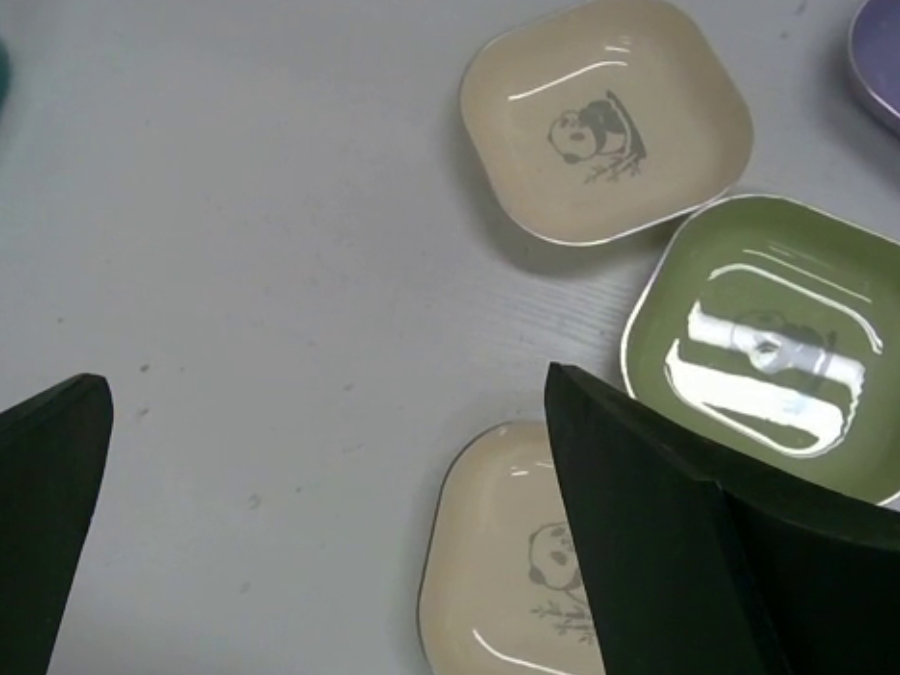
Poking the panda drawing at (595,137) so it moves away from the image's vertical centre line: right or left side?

Left

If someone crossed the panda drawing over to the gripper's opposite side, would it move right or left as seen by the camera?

Left

